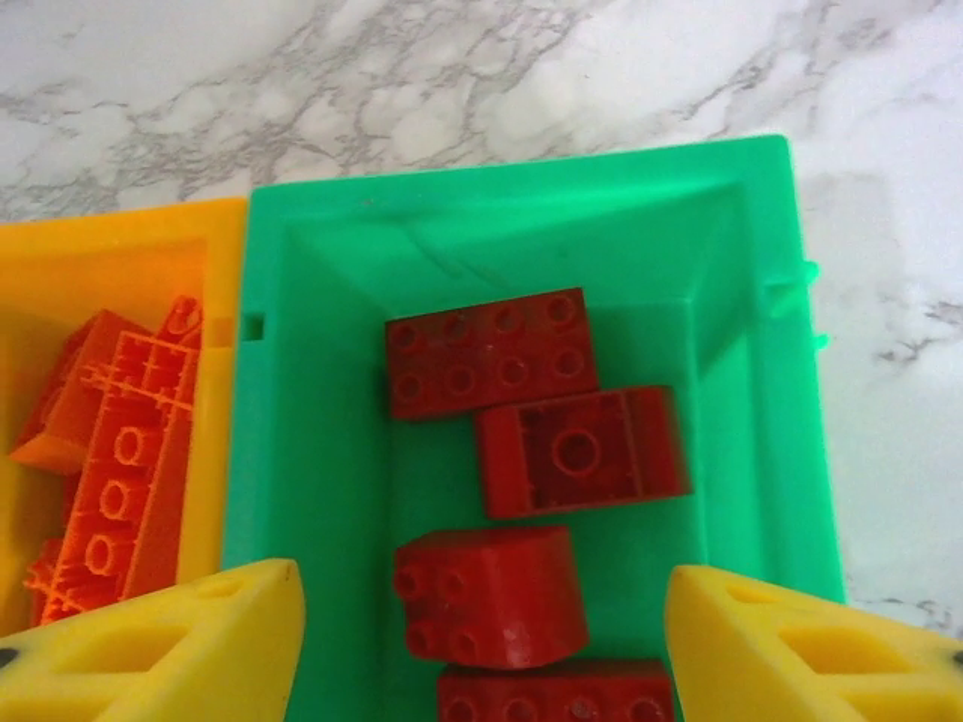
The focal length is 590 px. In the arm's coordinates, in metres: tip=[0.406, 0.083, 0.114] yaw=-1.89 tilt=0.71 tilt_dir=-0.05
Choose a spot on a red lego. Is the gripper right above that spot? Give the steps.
Red lego: pixel (489, 594)
Where the gripper would land: (542, 562)
Gap right in the picture ≈ -0.013 m
Gap up in the picture ≈ -0.009 m
Picture right, in the arm's axes = (cos(yaw), sin(yaw)) = (cos(-1.89), sin(-1.89)) = (-0.314, -0.949)
Picture up, in the arm's axes = (-sin(yaw), cos(yaw)) = (0.949, -0.314)
Move = gap right × picture right + gap up × picture up = -0.013 × (-0.314, -0.949) + (-0.009) × (0.949, -0.314) = (-0.004, 0.015) m
Goal = tip + move = (0.406, 0.083) + (-0.004, 0.015) = (0.402, 0.098) m
Distance to move = √((-0.004)² + 0.015²) = 0.016 m
Lined up (within 0.02 m)? 0.016 < 0.02, so yes
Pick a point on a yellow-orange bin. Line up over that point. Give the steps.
Yellow-orange bin: pixel (68, 269)
Where the gripper would land: (542, 562)
Gap right in the picture ≈ -0.125 m
Gap up in the picture ≈ 0.078 m
Picture right, in the arm's axes = (cos(yaw), sin(yaw)) = (cos(-1.89), sin(-1.89)) = (-0.314, -0.949)
Picture up, in the arm's axes = (-sin(yaw), cos(yaw)) = (0.949, -0.314)
Move = gap right × picture right + gap up × picture up = -0.125 × (-0.314, -0.949) + 0.078 × (0.949, -0.314) = (0.113, 0.094) m
Goal = tip + move = (0.406, 0.083) + (0.113, 0.094) = (0.519, 0.177) m
Distance to move = √(0.113² + 0.094²) = 0.147 m
Lined up before moving (within 0.02 m)? 0.147 ≥ 0.02, so no
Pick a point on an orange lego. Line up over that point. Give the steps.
Orange lego: pixel (54, 436)
Where the gripper would land: (542, 562)
Gap right in the picture ≈ -0.143 m
Gap up in the picture ≈ 0.034 m
Picture right, in the arm's axes = (cos(yaw), sin(yaw)) = (cos(-1.89), sin(-1.89)) = (-0.314, -0.949)
Picture up, in the arm's axes = (-sin(yaw), cos(yaw)) = (0.949, -0.314)
Move = gap right × picture right + gap up × picture up = -0.143 × (-0.314, -0.949) + 0.034 × (0.949, -0.314) = (0.077, 0.125) m
Goal = tip + move = (0.406, 0.083) + (0.077, 0.125) = (0.483, 0.208) m
Distance to move = √(0.077² + 0.125²) = 0.147 m
Lined up before moving (within 0.02 m)? 0.147 ≥ 0.02, so no
